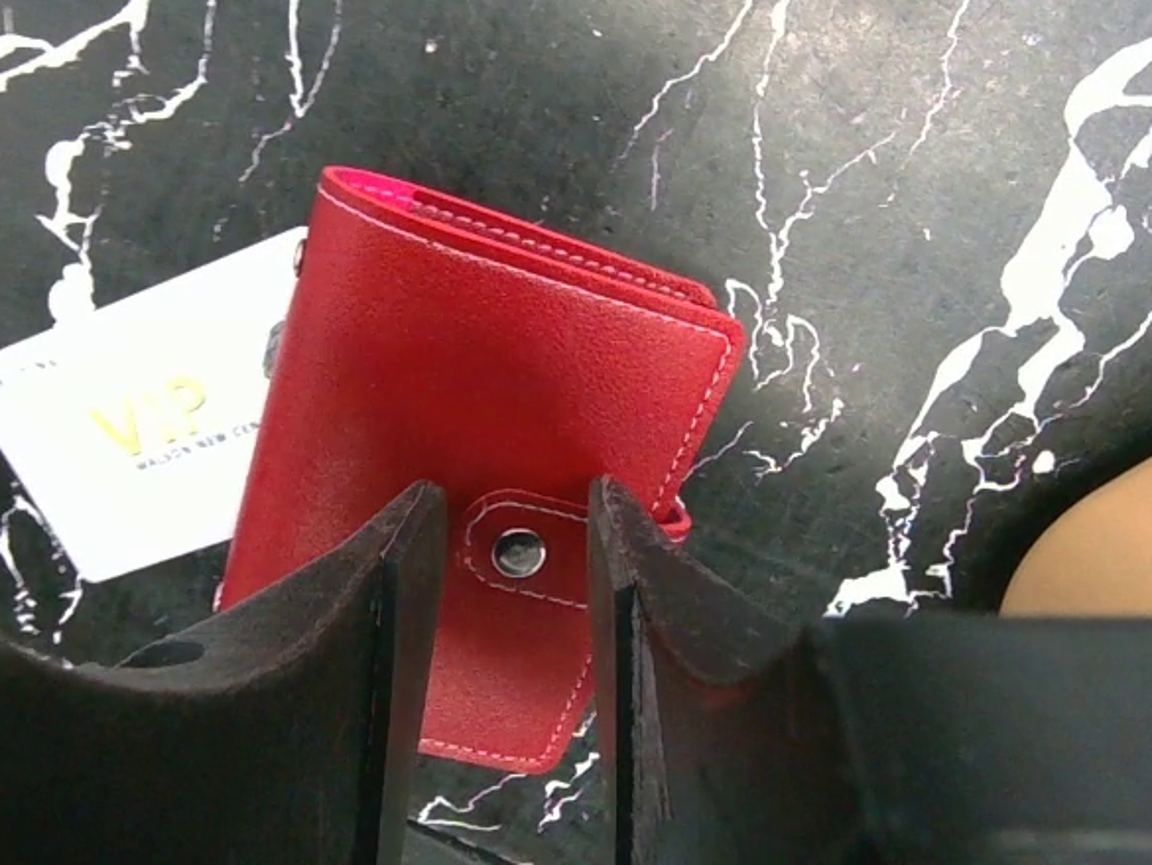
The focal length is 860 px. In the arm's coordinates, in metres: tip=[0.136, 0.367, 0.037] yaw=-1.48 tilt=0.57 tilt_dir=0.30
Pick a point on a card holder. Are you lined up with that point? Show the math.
Card holder: at (487, 373)
Going straight down, the gripper lands at: (509, 501)
Gap right in the image ≈ -0.003 m
Gap up in the image ≈ 0.024 m
Image right, in the arm's axes = (cos(yaw), sin(yaw)) = (cos(-1.48), sin(-1.48)) = (0.091, -0.996)
Image up, in the arm's axes = (-sin(yaw), cos(yaw)) = (0.996, 0.091)
Move = gap right × image right + gap up × image up = -0.003 × (0.091, -0.996) + 0.024 × (0.996, 0.091) = (0.024, 0.005) m
Goal = tip + move = (0.136, 0.367) + (0.024, 0.005) = (0.160, 0.372) m
Length of the move = √(0.024² + 0.005²) = 0.025 m
Lined up (within 0.02 m)? 0.025 ≥ 0.02, so no
